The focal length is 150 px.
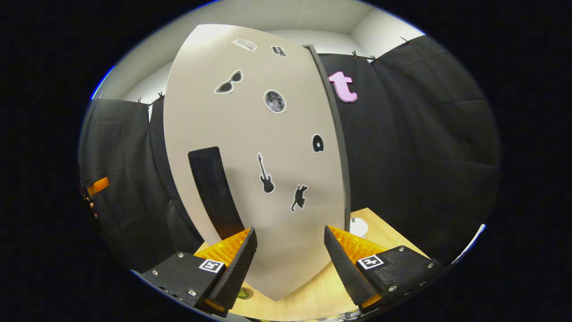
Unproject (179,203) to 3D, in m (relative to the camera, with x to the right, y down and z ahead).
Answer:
(-0.834, 0.348, 0.848)

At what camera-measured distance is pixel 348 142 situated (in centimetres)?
86.7

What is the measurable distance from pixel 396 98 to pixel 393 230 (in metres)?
1.008

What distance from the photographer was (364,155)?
87.2 cm

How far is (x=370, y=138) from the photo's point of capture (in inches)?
33.53

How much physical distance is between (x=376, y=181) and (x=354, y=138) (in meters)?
0.391

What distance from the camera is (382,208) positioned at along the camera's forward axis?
913mm

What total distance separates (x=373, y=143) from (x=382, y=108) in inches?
12.72

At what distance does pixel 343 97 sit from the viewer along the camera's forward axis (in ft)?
2.690

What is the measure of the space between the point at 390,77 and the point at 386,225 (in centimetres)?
118.5

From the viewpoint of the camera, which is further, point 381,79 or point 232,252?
point 381,79

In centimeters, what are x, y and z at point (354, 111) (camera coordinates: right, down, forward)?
(45.3, -40.0, 83.2)

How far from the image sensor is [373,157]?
869 mm

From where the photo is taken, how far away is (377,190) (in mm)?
899

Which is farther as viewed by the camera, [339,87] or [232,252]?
[339,87]

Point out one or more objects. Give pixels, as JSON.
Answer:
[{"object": "black vertical handle", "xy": [214, 192]}, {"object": "table", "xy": [313, 295]}]

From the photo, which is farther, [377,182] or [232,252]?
[377,182]

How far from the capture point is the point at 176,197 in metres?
0.844
